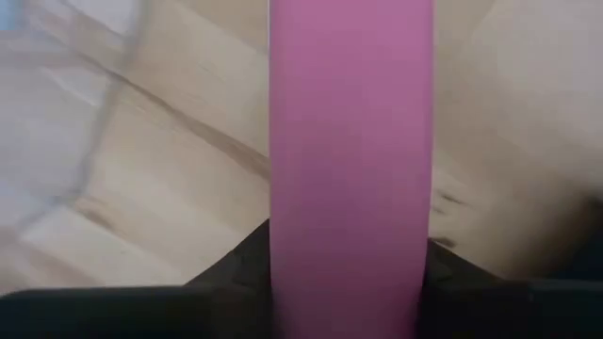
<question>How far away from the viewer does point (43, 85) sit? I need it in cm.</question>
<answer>16.7</answer>
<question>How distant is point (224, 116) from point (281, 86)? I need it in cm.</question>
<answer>10.5</answer>
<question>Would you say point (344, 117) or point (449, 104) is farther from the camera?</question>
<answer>point (449, 104)</answer>
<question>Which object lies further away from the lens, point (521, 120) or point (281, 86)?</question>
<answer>point (521, 120)</answer>
